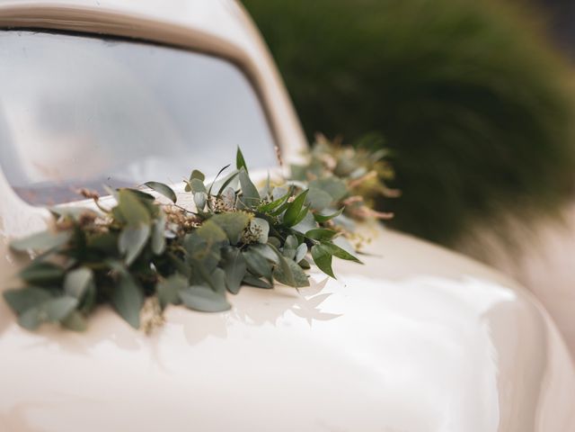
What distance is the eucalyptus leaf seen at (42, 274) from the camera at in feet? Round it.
4 ft
